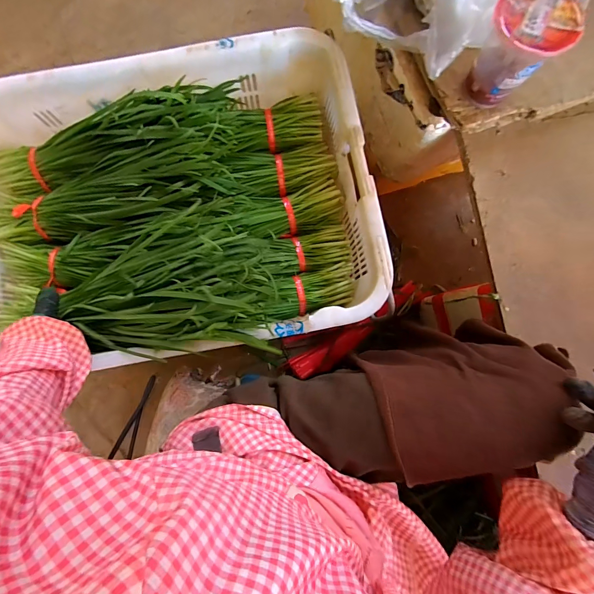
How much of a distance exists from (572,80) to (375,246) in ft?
1.063

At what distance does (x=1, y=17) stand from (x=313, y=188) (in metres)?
1.168

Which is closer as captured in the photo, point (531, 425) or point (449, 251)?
point (531, 425)

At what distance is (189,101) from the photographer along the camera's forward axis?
1.658 ft

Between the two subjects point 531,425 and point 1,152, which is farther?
point 1,152

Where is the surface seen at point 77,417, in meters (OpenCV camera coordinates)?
(-0.541, 0.296, 0.766)

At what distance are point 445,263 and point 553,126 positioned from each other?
1.365ft

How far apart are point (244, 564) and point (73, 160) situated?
65.3cm

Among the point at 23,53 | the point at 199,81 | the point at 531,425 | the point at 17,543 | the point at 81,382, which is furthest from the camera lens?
the point at 23,53

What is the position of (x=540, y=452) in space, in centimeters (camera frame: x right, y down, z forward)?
(25.2, 16.1, 33.9)

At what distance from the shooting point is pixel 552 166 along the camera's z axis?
1.583 feet

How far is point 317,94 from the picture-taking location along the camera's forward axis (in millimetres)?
589

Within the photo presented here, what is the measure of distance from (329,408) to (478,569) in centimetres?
20.7

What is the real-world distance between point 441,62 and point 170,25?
2.855 feet

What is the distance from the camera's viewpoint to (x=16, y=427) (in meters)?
0.236

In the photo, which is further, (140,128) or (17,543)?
(140,128)

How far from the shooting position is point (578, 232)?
47.5 cm

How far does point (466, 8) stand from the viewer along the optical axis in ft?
1.139

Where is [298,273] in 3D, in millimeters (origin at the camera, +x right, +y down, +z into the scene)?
(2, -44, 587)

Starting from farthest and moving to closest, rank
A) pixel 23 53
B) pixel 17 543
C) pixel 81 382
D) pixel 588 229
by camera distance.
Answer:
pixel 23 53 > pixel 588 229 > pixel 81 382 > pixel 17 543

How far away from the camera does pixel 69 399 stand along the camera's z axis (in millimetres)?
396

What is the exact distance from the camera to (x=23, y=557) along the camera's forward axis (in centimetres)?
15.3

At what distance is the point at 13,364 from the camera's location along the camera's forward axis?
0.326 metres
